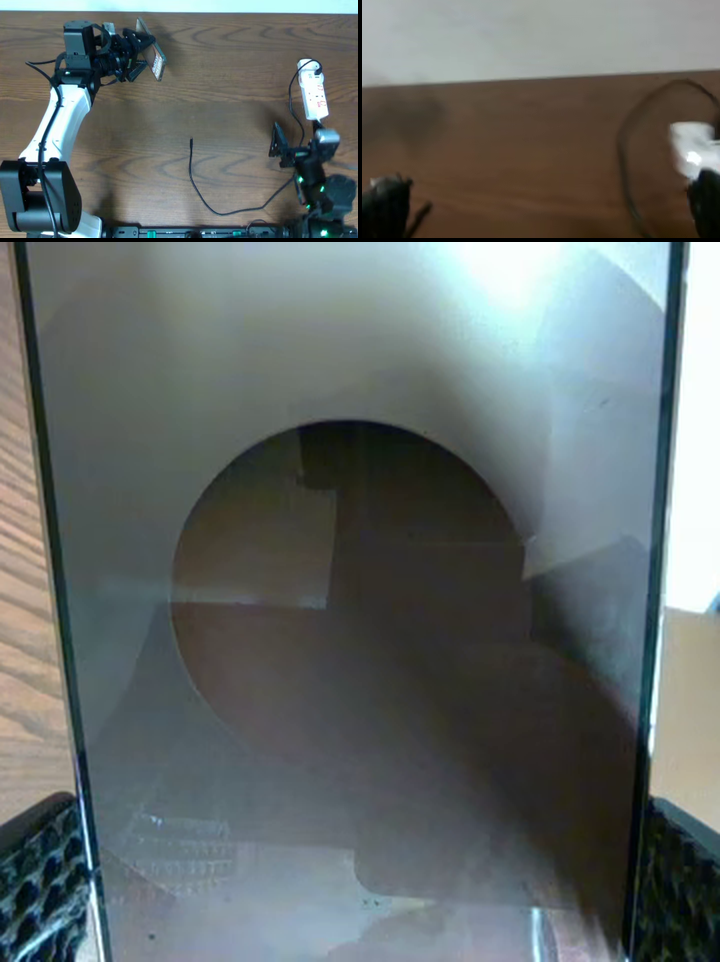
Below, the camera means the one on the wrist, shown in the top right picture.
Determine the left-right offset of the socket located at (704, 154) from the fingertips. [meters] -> From here, 0.183 meters to the right.
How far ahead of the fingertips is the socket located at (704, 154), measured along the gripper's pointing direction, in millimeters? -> Close to 197 millimeters.
